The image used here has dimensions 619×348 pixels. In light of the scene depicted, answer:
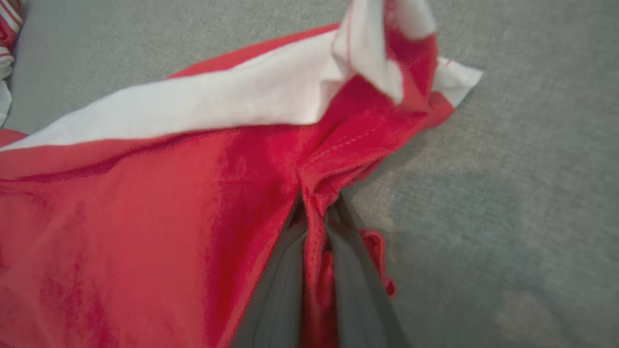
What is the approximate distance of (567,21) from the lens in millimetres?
77
